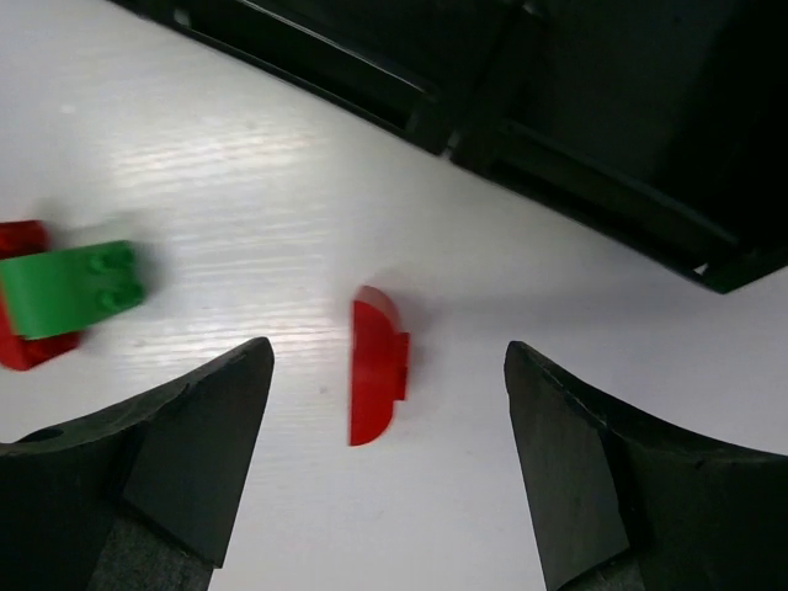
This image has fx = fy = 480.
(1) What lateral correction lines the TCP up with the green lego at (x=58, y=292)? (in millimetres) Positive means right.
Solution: -134
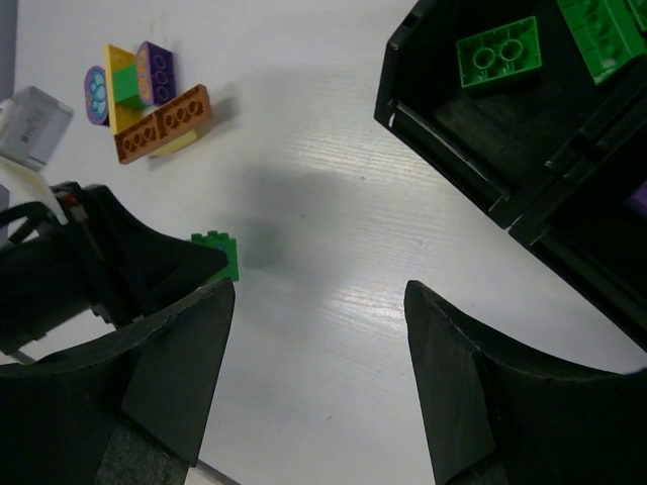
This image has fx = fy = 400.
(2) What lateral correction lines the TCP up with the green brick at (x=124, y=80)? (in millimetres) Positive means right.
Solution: -205
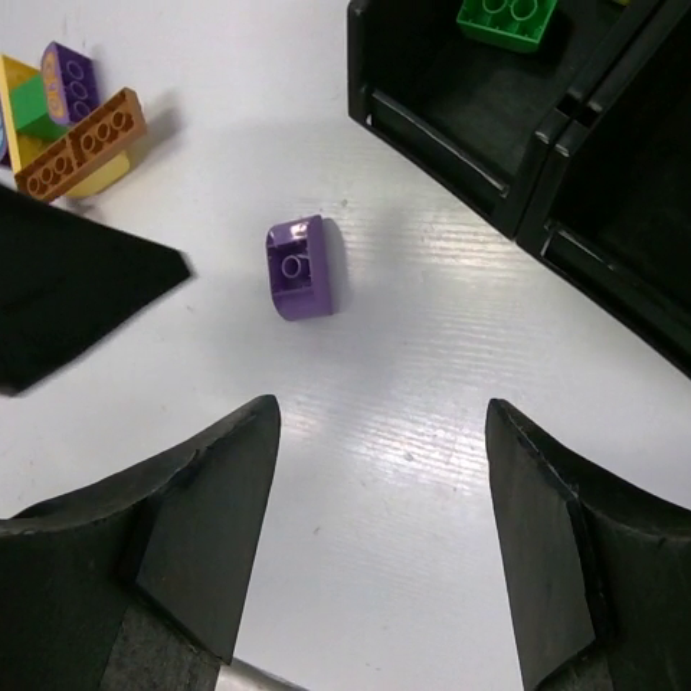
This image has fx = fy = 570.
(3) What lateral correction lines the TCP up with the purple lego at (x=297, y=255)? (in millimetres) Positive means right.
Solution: -59
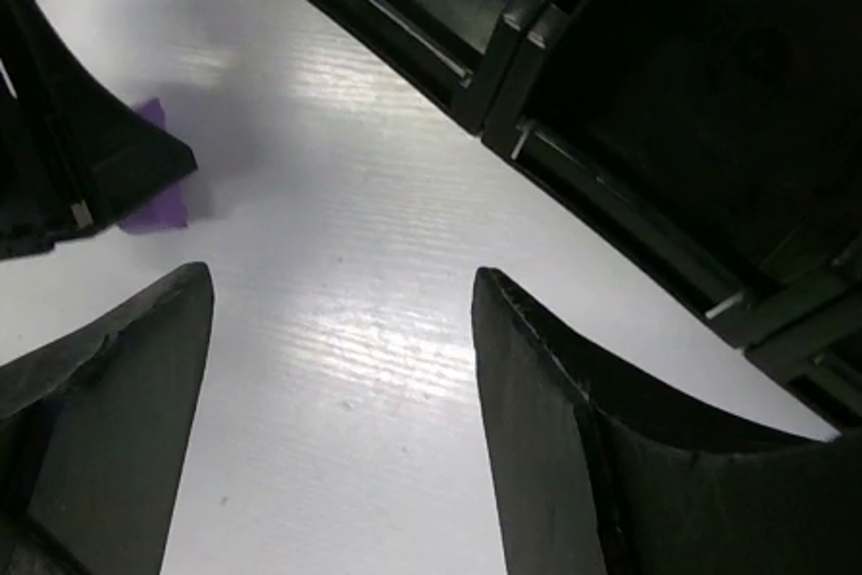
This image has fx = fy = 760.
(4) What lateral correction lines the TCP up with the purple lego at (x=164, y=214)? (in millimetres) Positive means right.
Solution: -91
